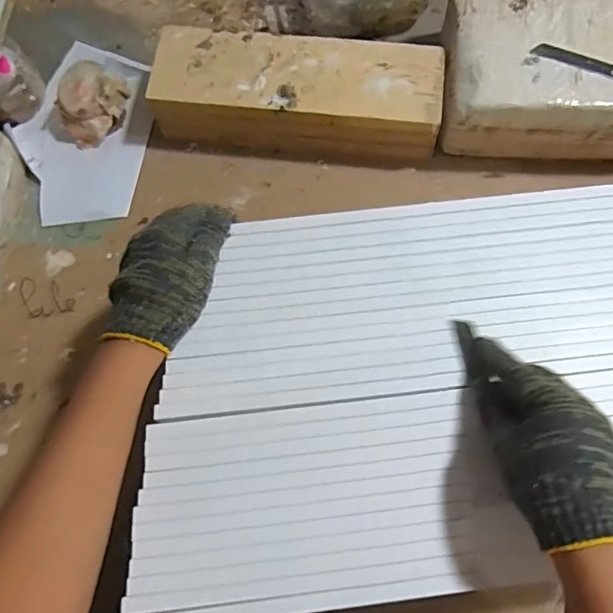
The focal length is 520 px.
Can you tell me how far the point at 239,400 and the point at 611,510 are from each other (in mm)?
272

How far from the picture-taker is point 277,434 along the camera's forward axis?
0.412m

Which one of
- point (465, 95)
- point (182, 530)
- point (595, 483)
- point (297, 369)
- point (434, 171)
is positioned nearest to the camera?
point (595, 483)

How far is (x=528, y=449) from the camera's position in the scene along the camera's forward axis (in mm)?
327

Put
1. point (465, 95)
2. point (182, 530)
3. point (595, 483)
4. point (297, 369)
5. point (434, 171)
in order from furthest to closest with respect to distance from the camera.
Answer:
point (434, 171)
point (465, 95)
point (297, 369)
point (182, 530)
point (595, 483)

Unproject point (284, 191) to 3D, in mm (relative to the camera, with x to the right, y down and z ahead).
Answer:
(-26, -141, 641)

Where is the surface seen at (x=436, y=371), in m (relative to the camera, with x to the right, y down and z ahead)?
(0.108, 0.054, 0.422)

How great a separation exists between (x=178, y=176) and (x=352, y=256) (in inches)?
11.67

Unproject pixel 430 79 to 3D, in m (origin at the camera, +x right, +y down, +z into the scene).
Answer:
(0.144, -0.261, 0.597)

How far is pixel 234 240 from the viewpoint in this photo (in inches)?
18.57

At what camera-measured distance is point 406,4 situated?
67.3 cm

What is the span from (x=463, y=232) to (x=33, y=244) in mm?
492

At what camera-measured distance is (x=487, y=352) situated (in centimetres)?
39.6

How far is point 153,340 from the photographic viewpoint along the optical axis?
1.329 feet

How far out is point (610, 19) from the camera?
0.574 metres

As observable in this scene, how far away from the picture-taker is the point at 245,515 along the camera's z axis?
0.394 metres

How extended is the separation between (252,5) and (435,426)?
0.632 meters

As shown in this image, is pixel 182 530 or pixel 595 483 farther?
pixel 182 530

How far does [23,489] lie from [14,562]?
0.046m

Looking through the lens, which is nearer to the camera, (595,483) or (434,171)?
(595,483)

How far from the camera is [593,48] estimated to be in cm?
56.8
